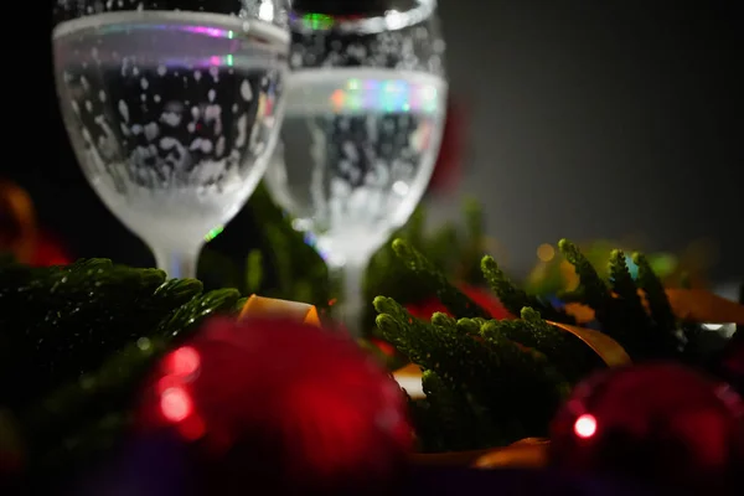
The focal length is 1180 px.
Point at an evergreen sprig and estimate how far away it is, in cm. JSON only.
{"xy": [516, 351], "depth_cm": 37.0}
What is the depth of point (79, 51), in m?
0.438
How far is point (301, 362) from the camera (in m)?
0.281
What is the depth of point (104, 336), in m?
0.354
